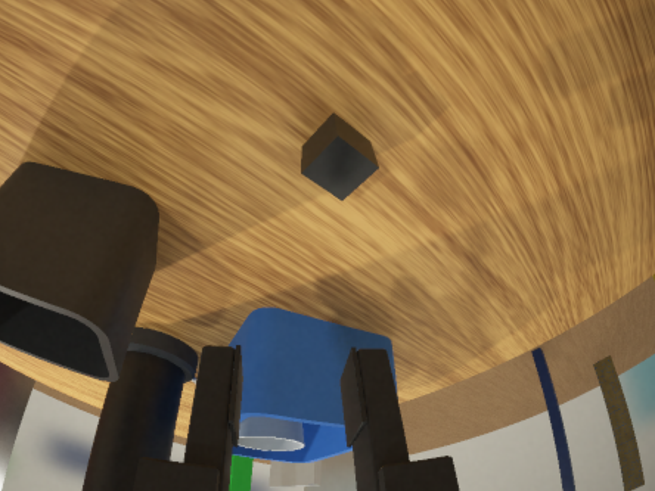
From the camera's point of view, which is nearer: point 592,152 or the block at 338,158? Tell me briefly.
The block at 338,158, by the look of it.
Tell me how far into the scene point 16,37 sits, measured from the camera. (in cm) Tell me briefly.
Roughly 9.3 centimetres.
Can you measure the bin at 59,267 to point 5,140 (cm)? Answer in a sentence.
It comes to 10.1 centimetres.
Along the viewing direction, how far away is the bin at 59,267 (cm)? Tell me briefly.
11.6 centimetres, roughly.
i need the depth for point 338,276
(in cm) Tell me briefly.
About 22.5 centimetres.
Give me the range from the camera to point 5,140. (in cm) Answer in a sentence.
It's roughly 13.0 centimetres from the lens.
For this image, is the camera closer to point 472,310 or not, when compared with point 111,361?
no
